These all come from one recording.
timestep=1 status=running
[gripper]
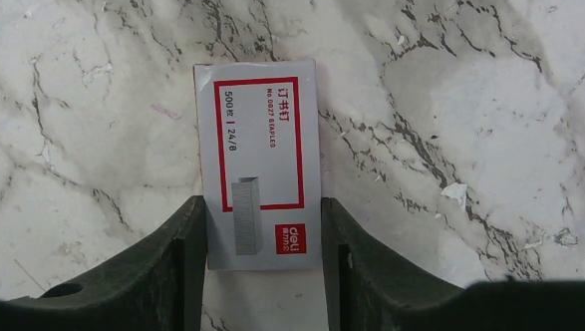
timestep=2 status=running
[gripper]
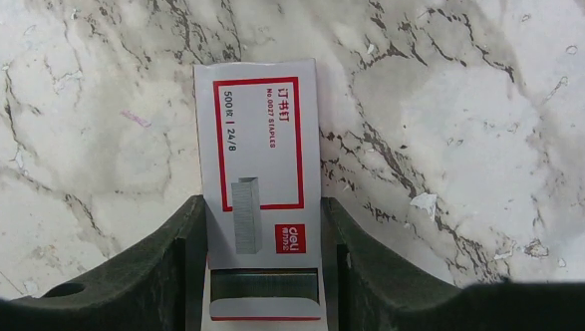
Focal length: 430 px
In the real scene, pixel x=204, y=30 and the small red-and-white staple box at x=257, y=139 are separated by four centimetres, point to point.
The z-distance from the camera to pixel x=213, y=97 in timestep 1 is fourteen centimetres.
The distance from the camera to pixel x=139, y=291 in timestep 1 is seven centimetres.
